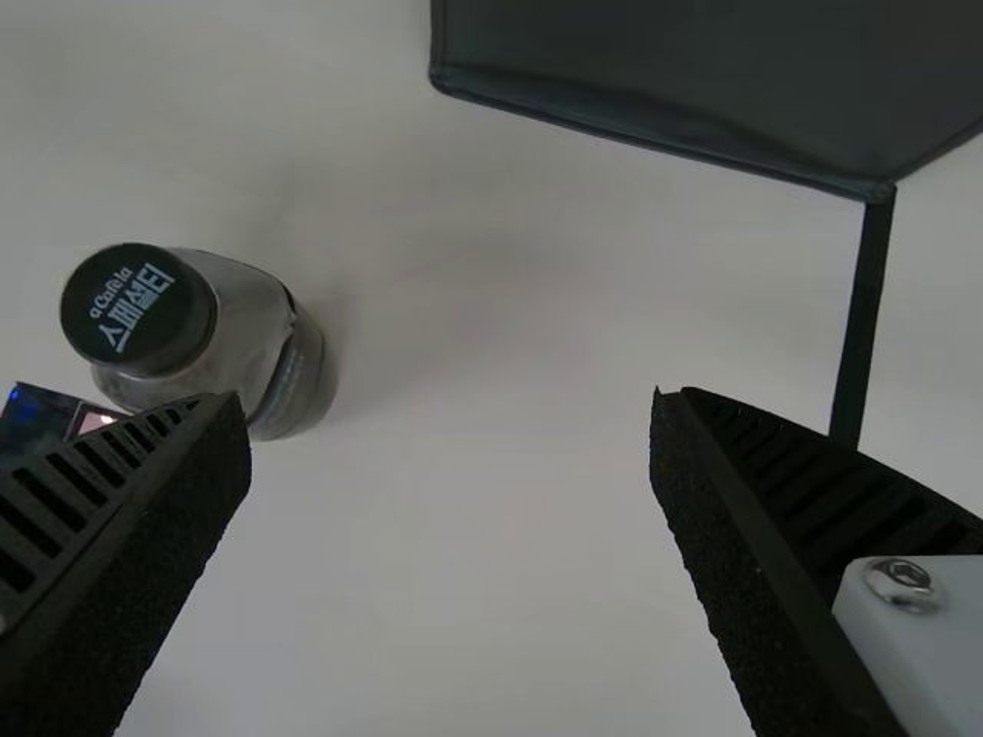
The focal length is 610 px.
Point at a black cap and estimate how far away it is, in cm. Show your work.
Position in the image: (139, 310)
Opposite edges: (121, 369), (155, 248)
Apparent size = √((155 - 121)² + (369 - 248)²) = 126 px
Physical size ≈ 3.7 cm
Depth = focal length · physical size / apparent size = 610 · 3.7 / 126 = 17.9 cm
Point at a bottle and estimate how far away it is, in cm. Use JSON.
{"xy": [172, 323], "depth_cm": 17.6}
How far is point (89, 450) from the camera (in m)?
0.091
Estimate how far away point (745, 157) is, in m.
0.364
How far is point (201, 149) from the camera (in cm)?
35.6
